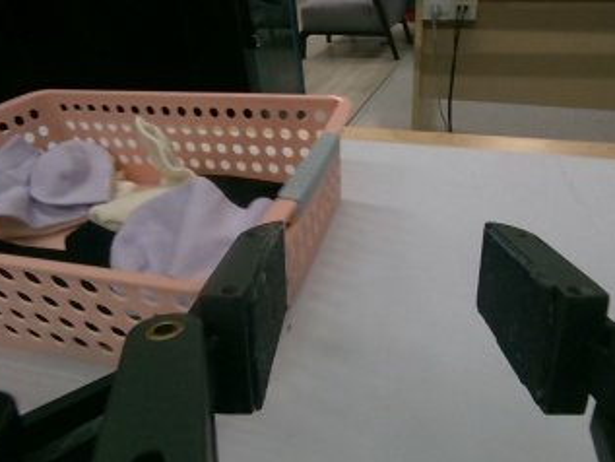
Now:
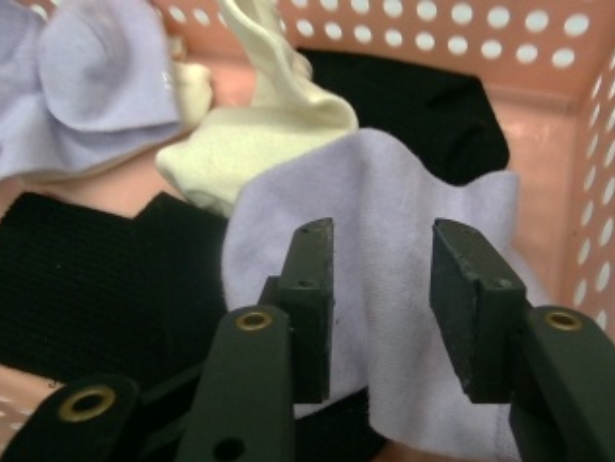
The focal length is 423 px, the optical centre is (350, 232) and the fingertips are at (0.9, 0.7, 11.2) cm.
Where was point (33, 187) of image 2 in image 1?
[3, 239]
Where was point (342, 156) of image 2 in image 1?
[184, 190]
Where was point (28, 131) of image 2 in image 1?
[14, 198]
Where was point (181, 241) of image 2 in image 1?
[91, 244]
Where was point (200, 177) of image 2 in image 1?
[113, 212]
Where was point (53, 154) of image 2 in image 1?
[25, 213]
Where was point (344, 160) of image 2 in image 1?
[185, 191]
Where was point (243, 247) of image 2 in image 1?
[126, 236]
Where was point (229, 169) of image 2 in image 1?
[129, 206]
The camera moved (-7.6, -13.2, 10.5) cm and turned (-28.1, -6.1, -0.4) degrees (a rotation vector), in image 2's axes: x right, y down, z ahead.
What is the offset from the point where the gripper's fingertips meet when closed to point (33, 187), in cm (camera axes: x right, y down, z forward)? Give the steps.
Match in image 1: (3, 239)
Lens distortion: small
With the camera's turn undone = (3, 239) rotated by (28.1, 6.1, 0.4) degrees = (39, 21)
Parallax in y = 21 - 187 = -166 px
Pixels from centre = 21 - 232 = -211 px
Depth = (focal length * move down - pixels from centre * move ahead) / parallax = (423 * (-13.2) - (-211) * 10.5) / (-166) = (-5583.6 - (-2215.5)) / (-166) = -3368.1 / (-166) = 20.3 cm
Right of the camera ≈ -15.4 cm
Down from the camera ≈ -2.2 cm
From the fingertips = (right, down, depth) - fingertips = (-15.4, -2.2, 20.3) - (0.9, 0.7, 11.2) = (-16.3, -2.9, 9.1) cm
Between the fingers? no
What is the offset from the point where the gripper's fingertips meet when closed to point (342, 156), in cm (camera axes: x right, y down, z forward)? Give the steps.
Match in image 1: (184, 190)
Lens distortion: small
With the camera's turn undone = (184, 190) rotated by (28.1, 6.1, 0.4) degrees = (210, -45)
Parallax in y = -45 - 156 = -201 px
Pixels from centre = -45 - 232 = -277 px
Depth = (focal length * move down - pixels from centre * move ahead) / parallax = (423 * (-13.2) - (-277) * 10.5) / (-201) = (-5583.6 - (-2908.5)) / (-201) = -2675.1 / (-201) = 13.3 cm
Right of the camera = (x - centre x) * depth / focal length = (342 - 350) * 13.3 / 423 = -0.3 cm
Down from the camera = (y - centre y) * depth / focal length = (156 - 232) * 13.3 / 423 = -2.4 cm
From the fingertips = (right, down, depth) - fingertips = (-0.3, -2.4, 13.3) - (0.9, 0.7, 11.2) = (-1.2, -3.1, 2.1) cm
Between the fingers? no
